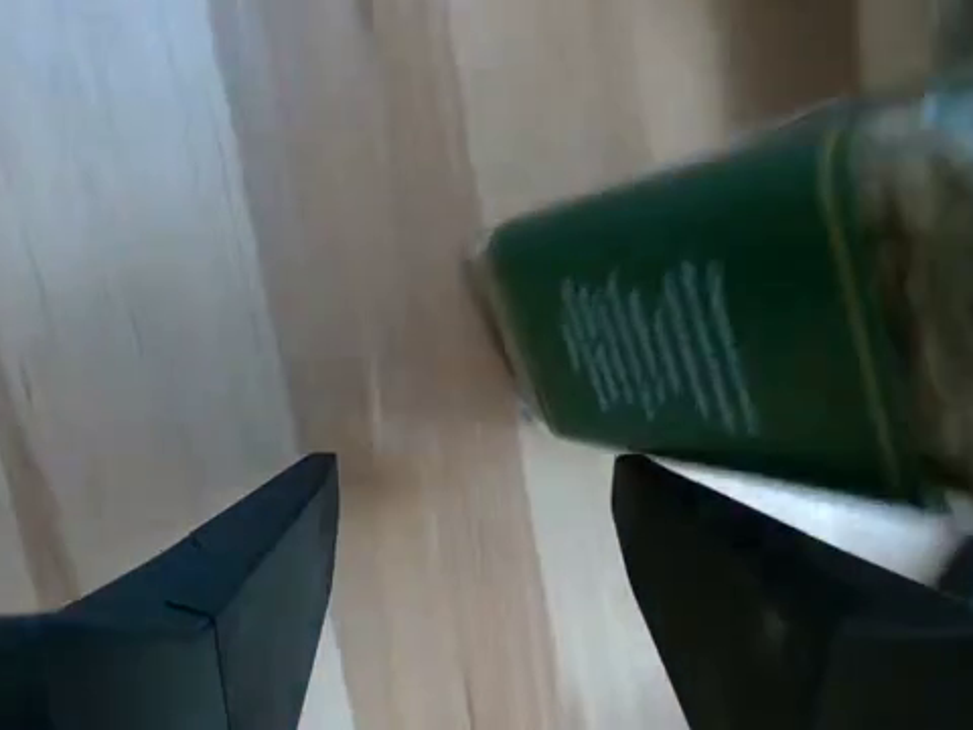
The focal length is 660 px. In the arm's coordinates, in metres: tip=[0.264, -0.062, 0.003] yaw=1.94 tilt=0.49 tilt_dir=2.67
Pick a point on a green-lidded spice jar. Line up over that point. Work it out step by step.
Green-lidded spice jar: pixel (773, 311)
Where the gripper would land: (433, 460)
Gap right in the image ≈ 0.011 m
Gap up in the image ≈ 0.026 m
Image right, in the arm's axes = (cos(yaw), sin(yaw)) = (cos(1.94), sin(1.94)) = (-0.361, 0.933)
Image up, in the arm's axes = (-sin(yaw), cos(yaw)) = (-0.933, -0.361)
Move = gap right × image right + gap up × image up = 0.011 × (-0.361, 0.933) + 0.026 × (-0.933, -0.361) = (-0.028, 0.001) m
New position = tip + move = (0.264, -0.062) + (-0.028, 0.001) = (0.236, -0.061) m
Distance to move = √((-0.028)² + 0.001²) = 0.028 m
Lined up before moving (within 0.02 m)? 0.028 ≥ 0.02, so no
